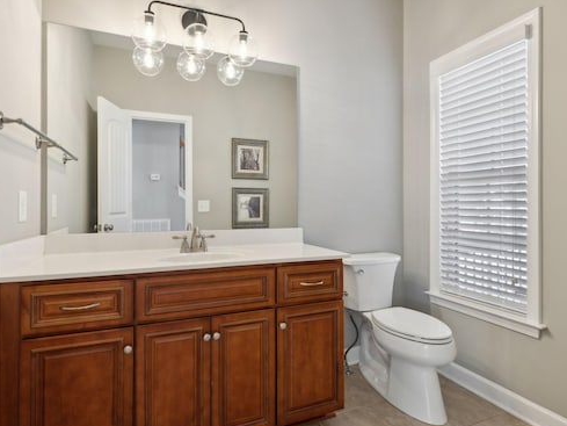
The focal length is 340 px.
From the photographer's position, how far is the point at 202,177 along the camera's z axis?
79.4 inches

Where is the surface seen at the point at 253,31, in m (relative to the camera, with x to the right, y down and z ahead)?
(-0.19, -1.15, 2.13)

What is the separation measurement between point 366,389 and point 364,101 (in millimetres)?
1970

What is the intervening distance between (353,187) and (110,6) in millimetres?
1844

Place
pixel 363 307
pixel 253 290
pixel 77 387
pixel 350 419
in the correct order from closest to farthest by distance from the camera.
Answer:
pixel 77 387, pixel 253 290, pixel 350 419, pixel 363 307

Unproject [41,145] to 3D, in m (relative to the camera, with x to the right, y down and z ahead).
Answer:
(-1.17, -0.32, 1.59)

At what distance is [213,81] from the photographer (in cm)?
203

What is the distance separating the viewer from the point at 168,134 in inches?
76.0

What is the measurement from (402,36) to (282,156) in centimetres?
144

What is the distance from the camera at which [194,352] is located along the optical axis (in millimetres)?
1456

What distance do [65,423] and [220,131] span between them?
1577mm

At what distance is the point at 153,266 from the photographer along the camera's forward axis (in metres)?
1.38

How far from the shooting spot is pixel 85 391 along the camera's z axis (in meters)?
1.27

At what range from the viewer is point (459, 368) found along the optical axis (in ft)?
7.35

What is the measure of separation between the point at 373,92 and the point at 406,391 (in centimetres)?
200

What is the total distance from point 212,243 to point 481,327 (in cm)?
172

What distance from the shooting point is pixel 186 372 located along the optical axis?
1443 millimetres

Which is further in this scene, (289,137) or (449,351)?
(289,137)

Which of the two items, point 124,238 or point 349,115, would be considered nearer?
point 124,238

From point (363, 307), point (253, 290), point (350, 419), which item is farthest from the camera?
point (363, 307)

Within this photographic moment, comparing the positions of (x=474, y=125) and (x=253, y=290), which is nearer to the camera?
(x=253, y=290)

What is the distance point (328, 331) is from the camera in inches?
69.4

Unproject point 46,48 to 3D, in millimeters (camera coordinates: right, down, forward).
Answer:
(-1167, -812, 1623)
